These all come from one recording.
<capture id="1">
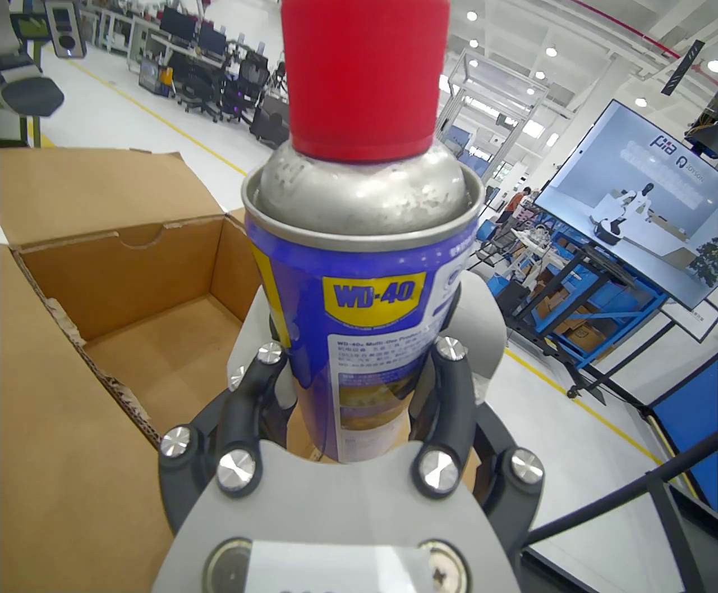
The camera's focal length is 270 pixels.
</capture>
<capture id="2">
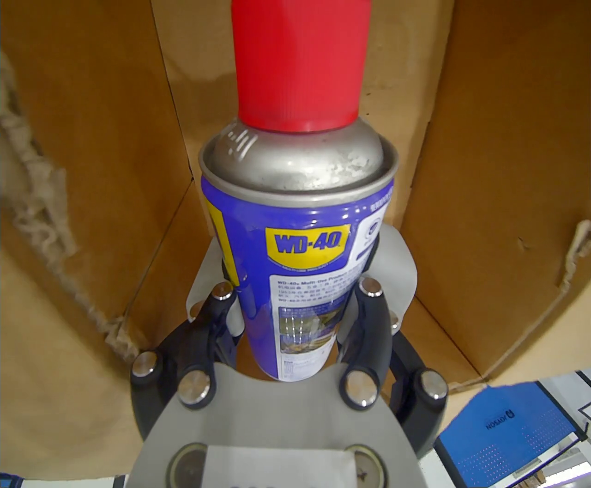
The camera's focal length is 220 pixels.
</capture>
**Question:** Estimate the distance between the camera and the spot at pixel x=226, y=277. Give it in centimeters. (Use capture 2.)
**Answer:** It's roughly 9.7 cm from the lens.

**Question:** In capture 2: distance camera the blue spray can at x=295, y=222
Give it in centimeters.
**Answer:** Approximately 5.8 cm.

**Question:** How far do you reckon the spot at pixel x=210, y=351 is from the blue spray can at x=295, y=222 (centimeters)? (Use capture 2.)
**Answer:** Roughly 5.1 cm in a straight line.

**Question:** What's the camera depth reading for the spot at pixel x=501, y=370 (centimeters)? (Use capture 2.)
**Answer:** Maybe 15.8 cm.

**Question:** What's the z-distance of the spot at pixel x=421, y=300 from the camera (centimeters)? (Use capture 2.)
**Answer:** 24.2 cm, roughly.

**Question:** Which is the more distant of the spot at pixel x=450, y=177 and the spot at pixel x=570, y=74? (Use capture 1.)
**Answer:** The spot at pixel x=570, y=74.

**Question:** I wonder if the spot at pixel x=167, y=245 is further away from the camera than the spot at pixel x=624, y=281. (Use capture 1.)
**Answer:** No.

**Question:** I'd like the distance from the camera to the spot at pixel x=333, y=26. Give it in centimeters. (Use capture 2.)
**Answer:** Looks like 4.4 cm.

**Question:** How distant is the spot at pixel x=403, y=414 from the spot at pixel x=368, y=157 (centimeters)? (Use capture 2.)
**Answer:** approx 7.7 cm

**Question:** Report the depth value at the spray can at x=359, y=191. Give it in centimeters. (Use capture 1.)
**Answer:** I'd say 5.7 cm.

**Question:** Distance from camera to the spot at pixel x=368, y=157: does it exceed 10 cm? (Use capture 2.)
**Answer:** No.

